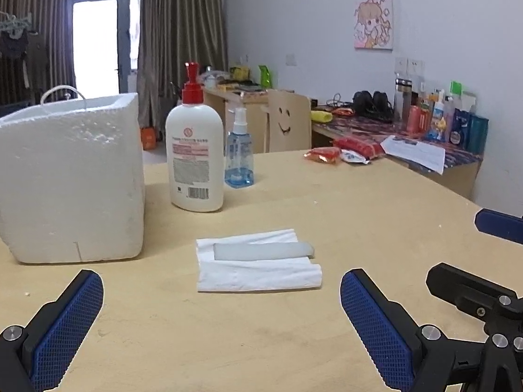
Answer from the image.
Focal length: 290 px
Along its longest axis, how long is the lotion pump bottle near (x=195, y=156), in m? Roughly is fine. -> 0.20 m
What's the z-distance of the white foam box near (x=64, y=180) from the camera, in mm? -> 245 mm
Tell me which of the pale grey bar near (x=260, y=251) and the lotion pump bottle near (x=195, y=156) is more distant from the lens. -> the lotion pump bottle
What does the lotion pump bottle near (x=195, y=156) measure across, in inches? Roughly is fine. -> 3 in
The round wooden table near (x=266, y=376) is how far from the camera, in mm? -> 172 mm
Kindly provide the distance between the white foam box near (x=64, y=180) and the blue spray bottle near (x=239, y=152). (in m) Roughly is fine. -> 0.28 m
